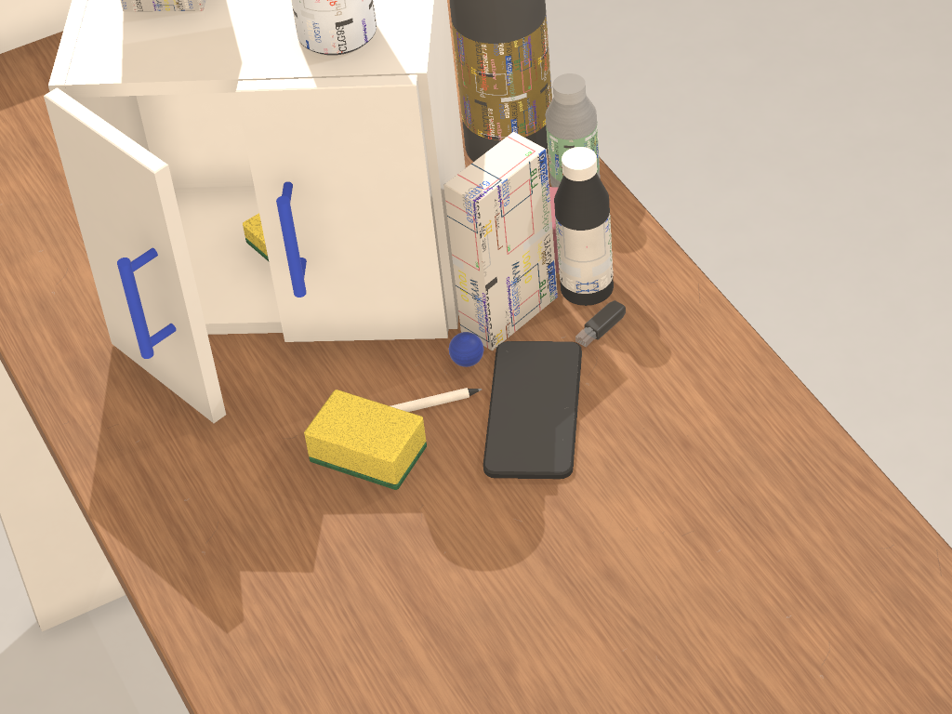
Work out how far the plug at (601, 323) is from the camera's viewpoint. ~2.01 metres.
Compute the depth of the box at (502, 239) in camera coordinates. ~1.95 metres.
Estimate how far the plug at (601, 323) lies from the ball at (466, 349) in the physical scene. ~0.12 metres.
